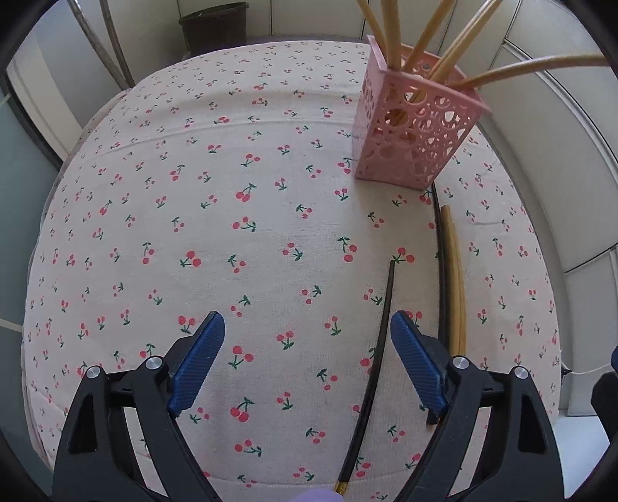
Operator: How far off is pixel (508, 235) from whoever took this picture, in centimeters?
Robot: About 17.5 cm.
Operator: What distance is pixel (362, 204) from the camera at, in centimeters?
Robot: It's roughly 17.6 cm from the lens.
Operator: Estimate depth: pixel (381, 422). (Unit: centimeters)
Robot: About 11.8 cm from the camera.
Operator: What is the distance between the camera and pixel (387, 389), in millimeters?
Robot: It's 127 mm away.
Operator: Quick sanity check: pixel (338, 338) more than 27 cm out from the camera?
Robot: no
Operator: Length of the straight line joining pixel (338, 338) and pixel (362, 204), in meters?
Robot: My estimate is 0.098 m.
